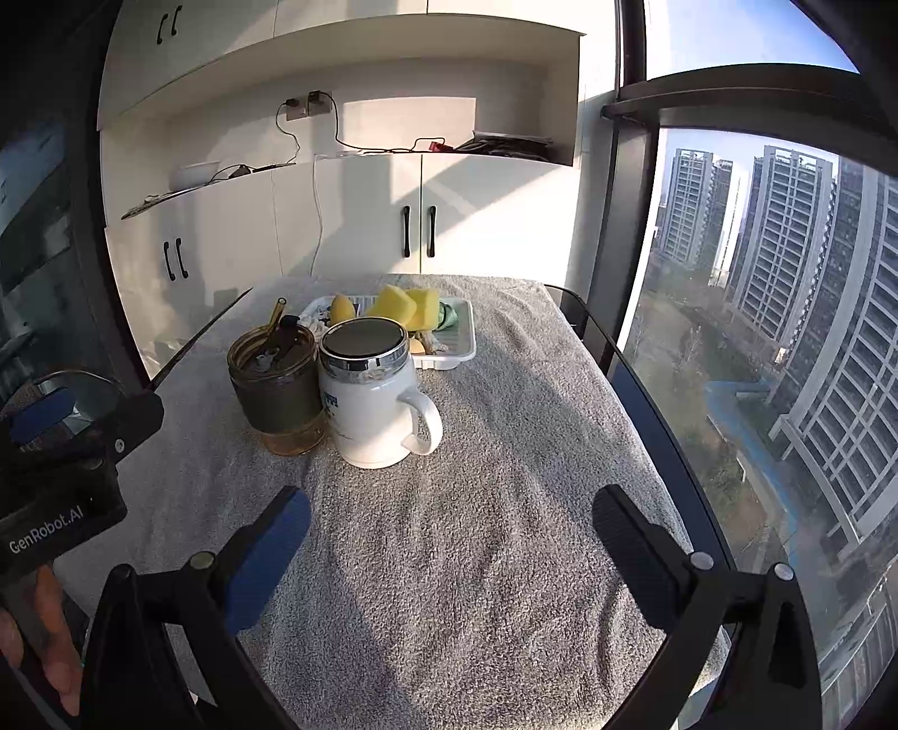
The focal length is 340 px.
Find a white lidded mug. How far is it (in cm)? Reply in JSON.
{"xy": [374, 393], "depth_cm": 26.8}
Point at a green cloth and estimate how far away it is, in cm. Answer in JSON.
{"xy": [449, 315], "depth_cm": 51.4}
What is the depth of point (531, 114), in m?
0.879
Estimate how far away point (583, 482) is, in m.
0.308
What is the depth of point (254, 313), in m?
0.593
